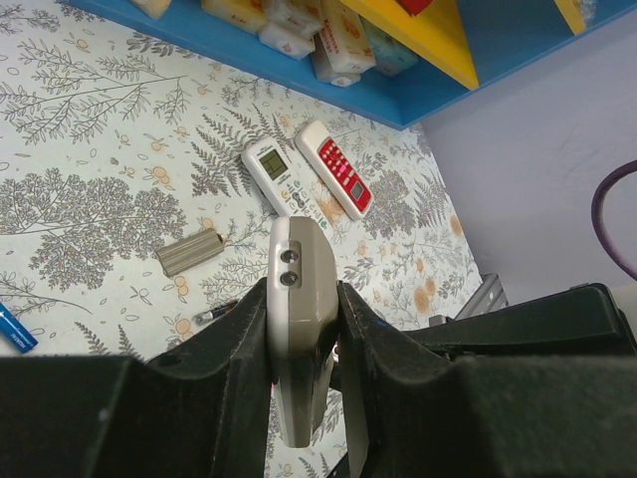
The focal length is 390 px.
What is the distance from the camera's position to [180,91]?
37.0 centimetres

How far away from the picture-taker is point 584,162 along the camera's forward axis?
634 mm

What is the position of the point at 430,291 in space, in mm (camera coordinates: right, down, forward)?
(184, 75, 600)

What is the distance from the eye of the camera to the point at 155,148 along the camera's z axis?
337 millimetres

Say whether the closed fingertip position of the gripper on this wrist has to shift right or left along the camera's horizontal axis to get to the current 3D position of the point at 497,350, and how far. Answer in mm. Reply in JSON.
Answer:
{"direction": "right", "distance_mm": 83}

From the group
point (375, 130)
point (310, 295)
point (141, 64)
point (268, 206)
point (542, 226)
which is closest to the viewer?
point (310, 295)

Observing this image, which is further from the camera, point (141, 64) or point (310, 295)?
point (141, 64)

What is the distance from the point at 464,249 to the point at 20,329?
0.676 m

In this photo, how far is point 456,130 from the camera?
744 millimetres

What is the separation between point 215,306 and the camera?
34.0 cm

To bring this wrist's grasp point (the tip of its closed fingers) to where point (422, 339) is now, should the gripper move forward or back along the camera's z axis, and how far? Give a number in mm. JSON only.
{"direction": "forward", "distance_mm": 27}

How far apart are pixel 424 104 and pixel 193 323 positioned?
501 mm

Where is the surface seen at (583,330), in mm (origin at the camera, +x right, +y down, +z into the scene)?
(112, 36, 158)

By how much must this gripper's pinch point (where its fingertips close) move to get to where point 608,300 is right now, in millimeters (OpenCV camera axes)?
(126, 6, 12)

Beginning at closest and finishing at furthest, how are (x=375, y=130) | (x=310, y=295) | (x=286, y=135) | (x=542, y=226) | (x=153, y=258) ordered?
(x=310, y=295) → (x=153, y=258) → (x=286, y=135) → (x=375, y=130) → (x=542, y=226)

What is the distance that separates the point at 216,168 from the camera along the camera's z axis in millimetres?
377

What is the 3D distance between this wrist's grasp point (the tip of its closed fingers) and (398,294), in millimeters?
412

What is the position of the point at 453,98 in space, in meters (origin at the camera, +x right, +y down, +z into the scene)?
(0.215, -0.217, 0.584)

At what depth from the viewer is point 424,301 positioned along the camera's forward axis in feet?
1.907

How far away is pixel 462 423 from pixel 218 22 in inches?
18.25

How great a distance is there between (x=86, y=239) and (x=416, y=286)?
43.9 centimetres

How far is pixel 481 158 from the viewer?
732 millimetres

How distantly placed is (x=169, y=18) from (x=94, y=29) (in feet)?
0.241

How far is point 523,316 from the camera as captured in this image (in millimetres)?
171

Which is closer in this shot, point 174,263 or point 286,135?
point 174,263

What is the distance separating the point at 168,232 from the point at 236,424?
0.914ft
